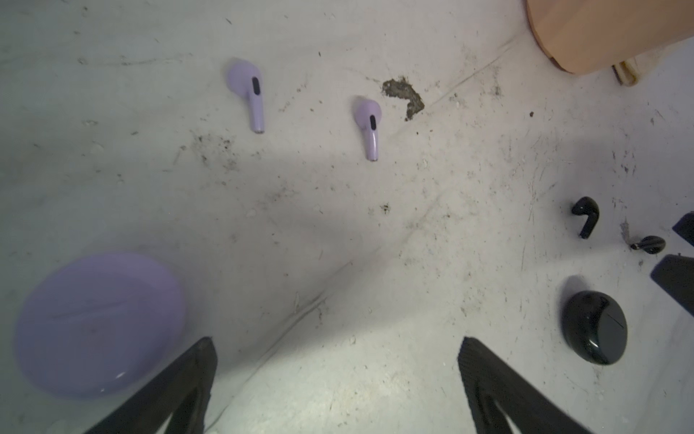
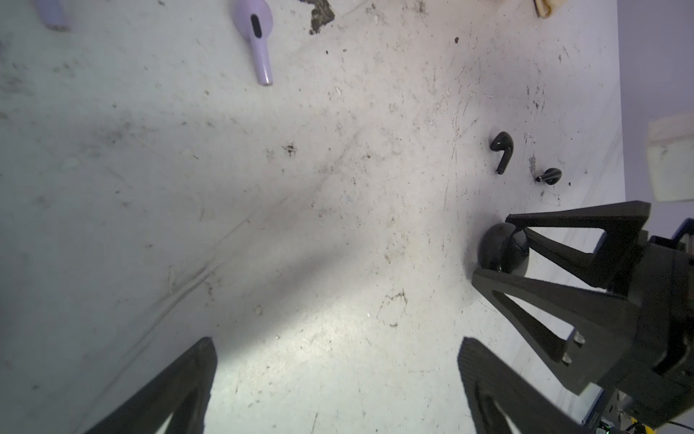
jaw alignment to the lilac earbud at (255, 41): left by 3 centimetres / up by 10 centimetres
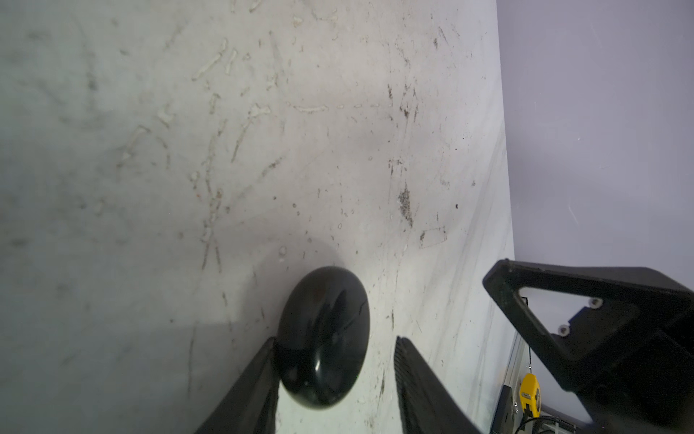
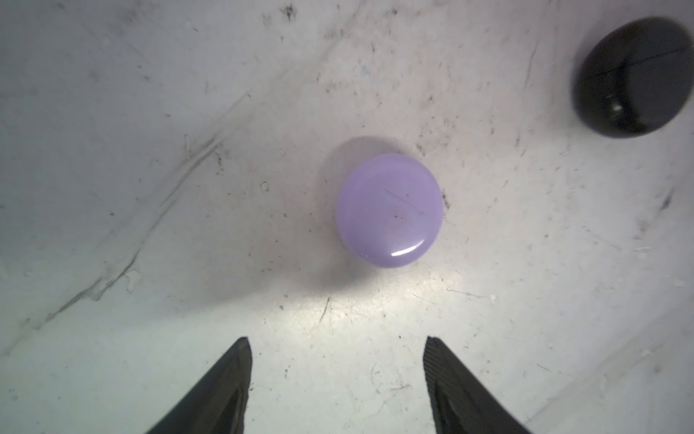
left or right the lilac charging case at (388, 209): right
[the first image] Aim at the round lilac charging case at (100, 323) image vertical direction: up
